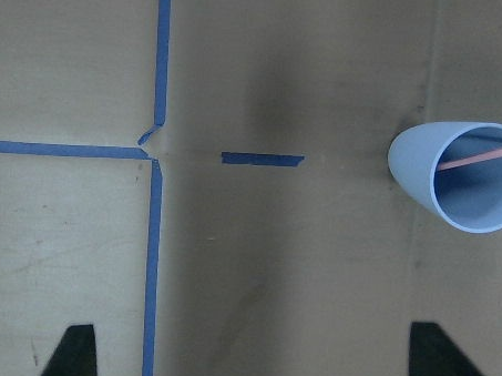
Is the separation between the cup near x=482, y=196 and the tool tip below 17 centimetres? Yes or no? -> No
